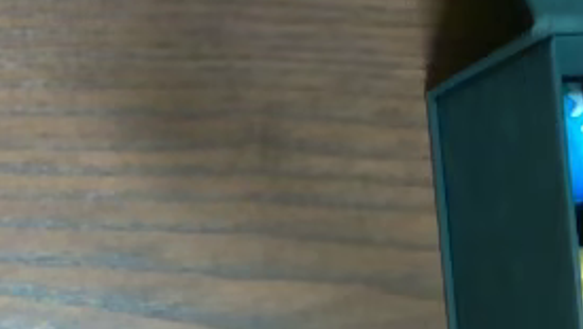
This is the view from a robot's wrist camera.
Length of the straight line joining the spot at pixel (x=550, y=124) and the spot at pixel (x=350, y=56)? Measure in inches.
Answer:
3.6 in
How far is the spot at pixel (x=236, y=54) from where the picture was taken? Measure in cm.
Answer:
26.1 cm
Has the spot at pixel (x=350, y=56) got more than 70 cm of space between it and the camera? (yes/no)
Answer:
no
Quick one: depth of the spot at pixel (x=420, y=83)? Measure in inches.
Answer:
10.8 in
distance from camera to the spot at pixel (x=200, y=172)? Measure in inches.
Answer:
10.0 in
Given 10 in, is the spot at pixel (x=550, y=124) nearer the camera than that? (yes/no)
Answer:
yes
